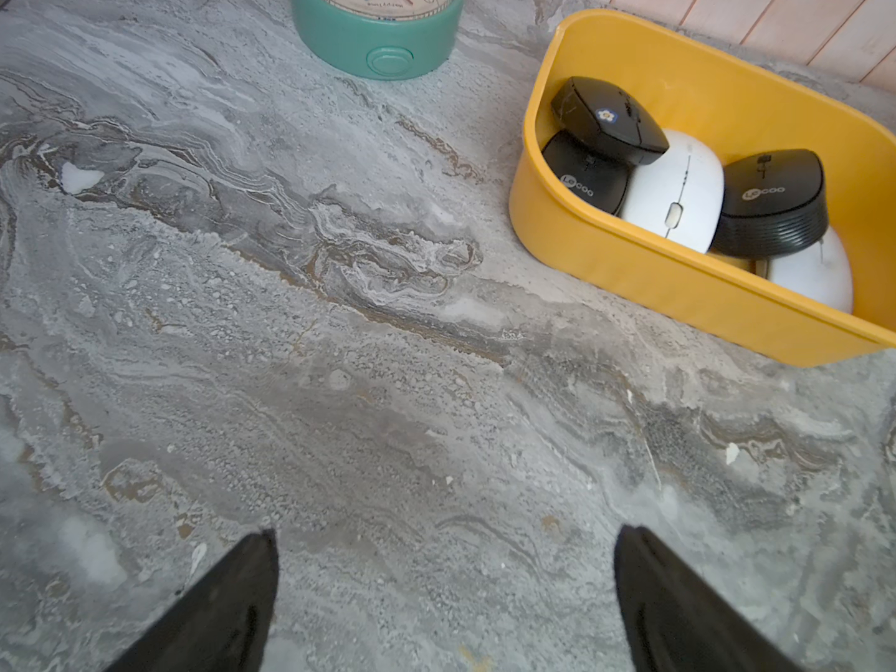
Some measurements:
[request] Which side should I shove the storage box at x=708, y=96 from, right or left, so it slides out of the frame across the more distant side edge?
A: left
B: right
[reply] B
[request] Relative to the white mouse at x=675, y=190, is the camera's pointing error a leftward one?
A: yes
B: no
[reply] A
